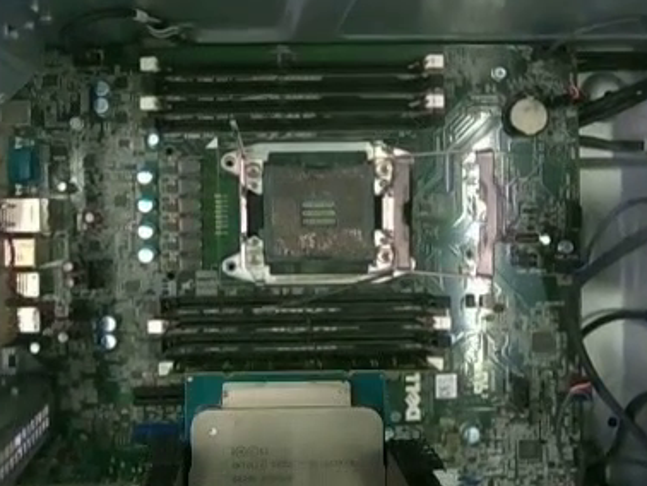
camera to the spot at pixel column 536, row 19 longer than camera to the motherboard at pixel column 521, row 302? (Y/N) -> N
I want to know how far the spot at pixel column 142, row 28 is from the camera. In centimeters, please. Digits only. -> 32.5
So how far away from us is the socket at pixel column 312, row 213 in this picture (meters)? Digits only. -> 0.365
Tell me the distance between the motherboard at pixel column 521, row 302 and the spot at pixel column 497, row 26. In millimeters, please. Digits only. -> 147
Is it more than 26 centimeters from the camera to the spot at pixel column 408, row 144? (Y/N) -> Y
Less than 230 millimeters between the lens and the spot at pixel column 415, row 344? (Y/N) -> N
